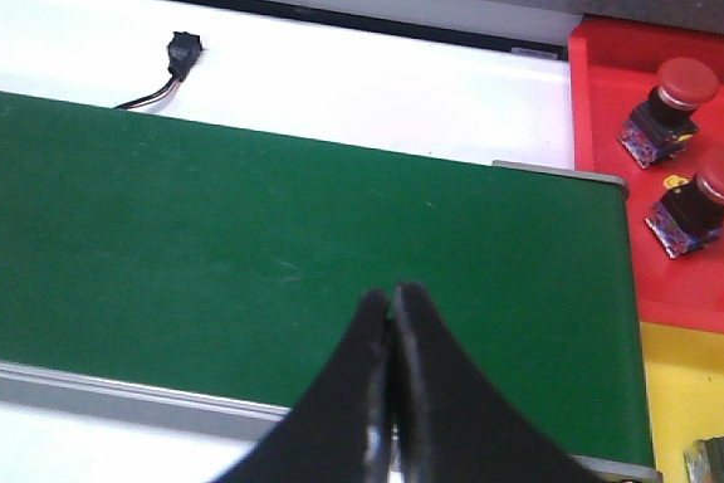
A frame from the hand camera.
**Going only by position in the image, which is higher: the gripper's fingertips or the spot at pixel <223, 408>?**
The gripper's fingertips

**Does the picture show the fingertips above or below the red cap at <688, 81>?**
Below

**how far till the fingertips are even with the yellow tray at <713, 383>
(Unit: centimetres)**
19.4 cm

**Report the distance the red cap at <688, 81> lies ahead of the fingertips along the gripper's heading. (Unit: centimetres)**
28.9 cm

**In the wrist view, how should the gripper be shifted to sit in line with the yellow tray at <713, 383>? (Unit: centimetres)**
18.2 cm right; 16.9 cm down

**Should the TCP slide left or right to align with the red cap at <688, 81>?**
Right

